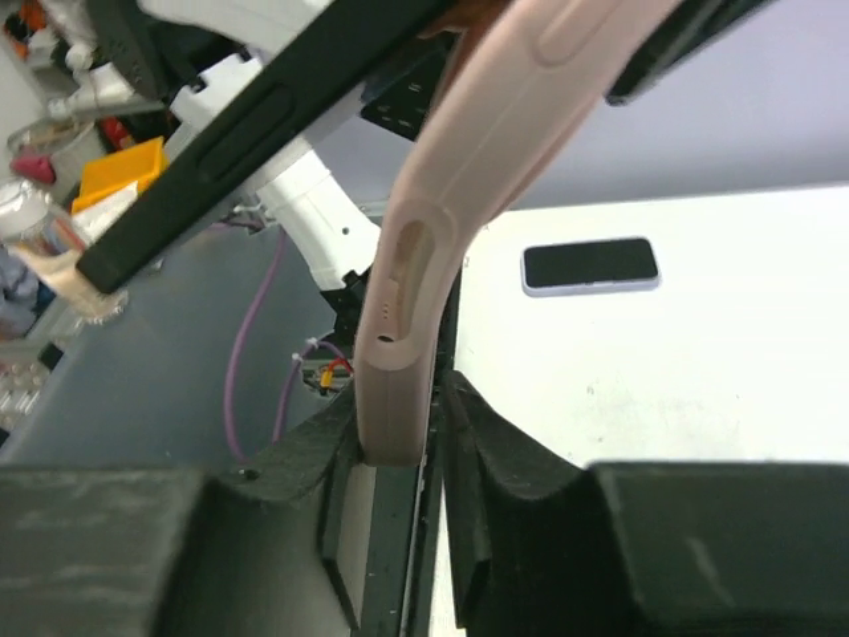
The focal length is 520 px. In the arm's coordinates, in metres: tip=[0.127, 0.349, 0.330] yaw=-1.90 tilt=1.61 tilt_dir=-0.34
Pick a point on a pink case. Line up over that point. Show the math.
Pink case: at (549, 59)
Spot straight below the gripper: (497, 634)
Error right in the image ≈ 0.035 m
Error up in the image ≈ -0.025 m, ignoring height (the point only appears above the landing spot because of the viewpoint)
Image right, in the arm's axes = (cos(yaw), sin(yaw)) = (cos(-1.90), sin(-1.90)) = (-0.323, -0.946)
Image up, in the arm's axes = (-sin(yaw), cos(yaw)) = (0.946, -0.323)
Move = error right * image right + error up * image up = 0.035 * (-0.323, -0.946) + (-0.025) * (0.946, -0.323) = (-0.035, -0.025) m
New position = tip + move = (0.127, 0.349) + (-0.035, -0.025) = (0.092, 0.324) m
Length of the move = sqrt((-0.035)^2 + (-0.025)^2) = 0.043 m
Lined up to begin with (within 0.02 m)? 0.043 >= 0.02, so no
